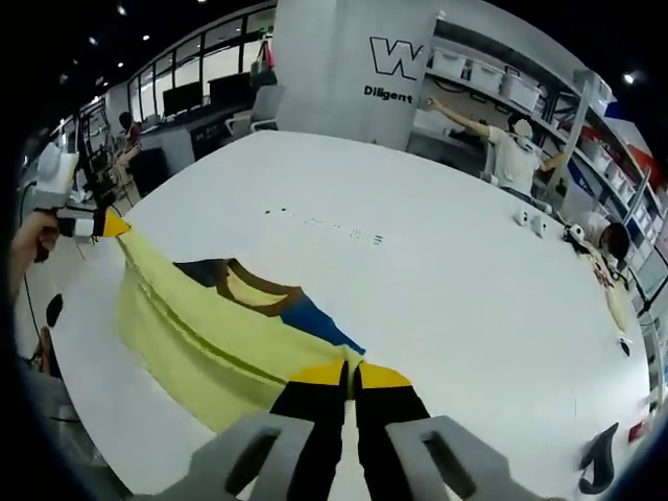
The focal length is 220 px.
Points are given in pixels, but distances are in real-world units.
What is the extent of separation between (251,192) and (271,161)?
0.205m

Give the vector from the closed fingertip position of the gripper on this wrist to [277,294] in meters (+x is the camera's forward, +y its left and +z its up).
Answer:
(0.166, 0.109, 0.009)

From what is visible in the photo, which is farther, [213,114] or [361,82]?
[361,82]

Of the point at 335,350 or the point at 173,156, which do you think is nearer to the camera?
the point at 335,350

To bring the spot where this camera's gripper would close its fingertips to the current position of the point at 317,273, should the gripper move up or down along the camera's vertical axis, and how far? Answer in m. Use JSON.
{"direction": "up", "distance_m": 0.036}

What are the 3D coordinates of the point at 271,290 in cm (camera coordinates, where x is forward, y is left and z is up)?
(29.7, 10.7, -4.1)

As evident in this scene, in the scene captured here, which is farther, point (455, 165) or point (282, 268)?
point (455, 165)

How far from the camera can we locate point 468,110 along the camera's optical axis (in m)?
1.694

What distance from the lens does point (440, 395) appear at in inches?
8.66

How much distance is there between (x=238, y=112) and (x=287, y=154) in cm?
191.4

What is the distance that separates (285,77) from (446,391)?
108.28 inches

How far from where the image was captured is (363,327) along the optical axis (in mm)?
281

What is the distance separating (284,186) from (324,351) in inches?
18.39

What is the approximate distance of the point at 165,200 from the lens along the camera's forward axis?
437 millimetres

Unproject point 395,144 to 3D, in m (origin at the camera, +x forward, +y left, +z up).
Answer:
(2.241, -0.551, 1.349)

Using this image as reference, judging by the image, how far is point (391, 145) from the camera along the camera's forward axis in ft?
7.416

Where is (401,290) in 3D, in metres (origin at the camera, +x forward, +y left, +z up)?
(0.328, -0.083, -0.045)

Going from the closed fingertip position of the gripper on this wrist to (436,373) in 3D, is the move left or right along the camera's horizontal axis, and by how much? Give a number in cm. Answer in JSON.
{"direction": "right", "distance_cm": 10.4}

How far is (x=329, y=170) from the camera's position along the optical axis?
58.7 cm

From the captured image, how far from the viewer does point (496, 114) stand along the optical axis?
159.5cm

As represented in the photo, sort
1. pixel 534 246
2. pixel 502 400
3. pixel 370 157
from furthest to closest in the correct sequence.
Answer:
1. pixel 370 157
2. pixel 534 246
3. pixel 502 400

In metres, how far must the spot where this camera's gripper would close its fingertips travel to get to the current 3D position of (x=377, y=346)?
0.148

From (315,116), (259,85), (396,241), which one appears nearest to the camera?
(396,241)

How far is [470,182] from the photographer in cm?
70.2

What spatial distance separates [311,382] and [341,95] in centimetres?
267.9

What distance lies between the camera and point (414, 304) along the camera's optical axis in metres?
0.314

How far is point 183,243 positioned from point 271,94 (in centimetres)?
205.3
